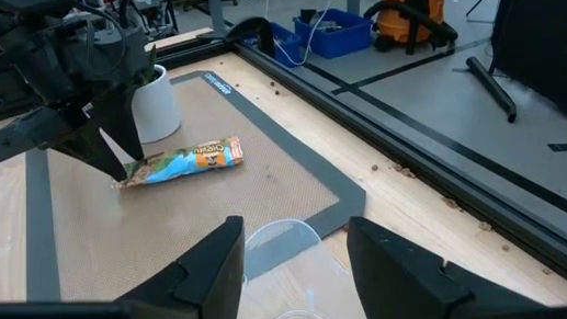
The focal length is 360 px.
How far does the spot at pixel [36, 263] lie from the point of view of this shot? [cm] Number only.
29.6
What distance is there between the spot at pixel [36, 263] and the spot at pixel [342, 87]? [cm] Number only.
223.9
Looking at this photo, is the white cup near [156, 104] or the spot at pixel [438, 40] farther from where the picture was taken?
spot at pixel [438, 40]
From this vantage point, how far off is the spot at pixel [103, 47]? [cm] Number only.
29.6
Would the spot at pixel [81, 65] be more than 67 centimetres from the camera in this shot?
nope
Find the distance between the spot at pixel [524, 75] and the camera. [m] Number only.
2.150
